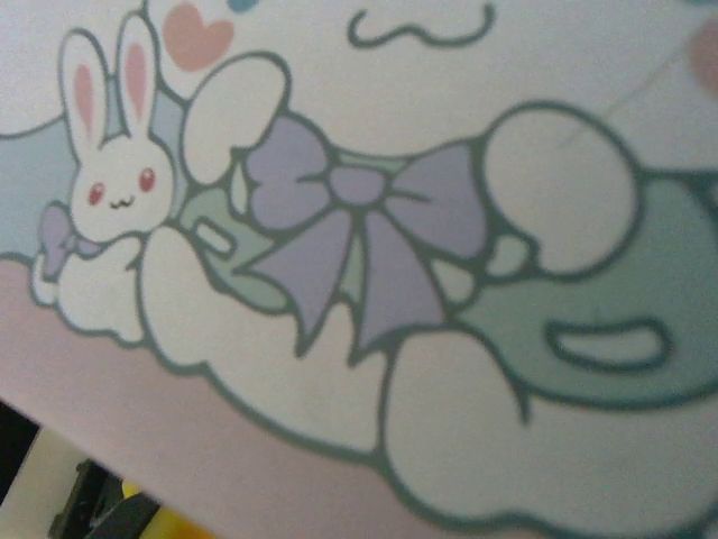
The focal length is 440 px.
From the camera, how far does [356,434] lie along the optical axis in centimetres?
4.9

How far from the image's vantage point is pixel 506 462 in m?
0.04
